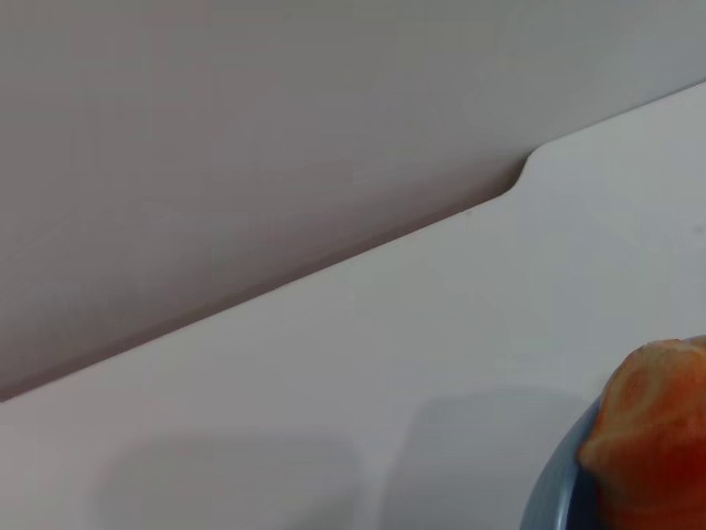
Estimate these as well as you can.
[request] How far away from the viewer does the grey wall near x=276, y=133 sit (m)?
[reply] 0.296
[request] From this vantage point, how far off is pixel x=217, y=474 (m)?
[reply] 0.279
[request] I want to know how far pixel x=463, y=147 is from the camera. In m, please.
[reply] 0.385
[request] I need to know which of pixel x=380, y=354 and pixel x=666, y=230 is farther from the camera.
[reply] pixel x=666, y=230
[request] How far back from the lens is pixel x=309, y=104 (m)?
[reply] 0.295
